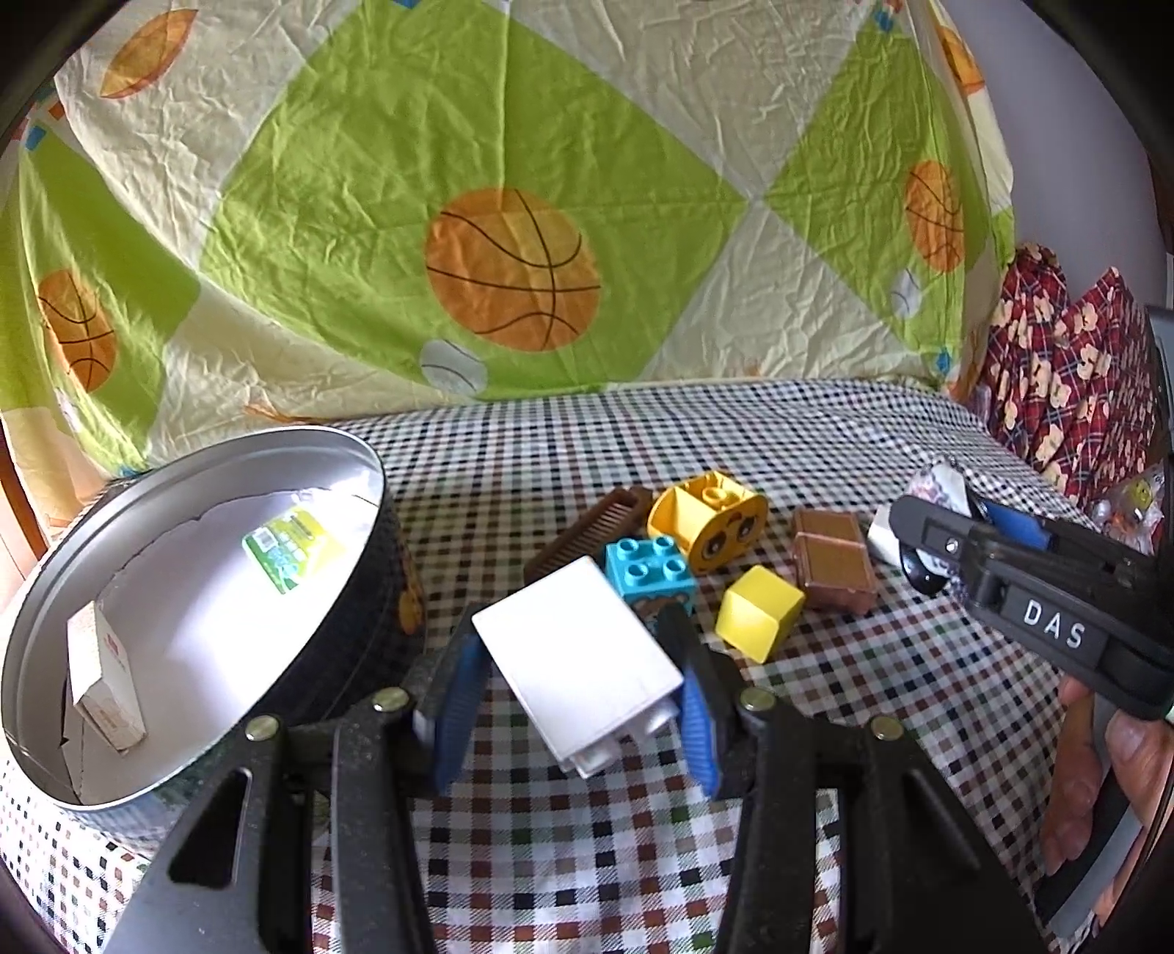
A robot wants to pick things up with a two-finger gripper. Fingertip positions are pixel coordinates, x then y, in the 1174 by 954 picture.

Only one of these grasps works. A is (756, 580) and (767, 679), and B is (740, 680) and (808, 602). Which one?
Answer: A

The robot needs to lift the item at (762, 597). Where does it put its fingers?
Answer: [[736, 578], [782, 680]]

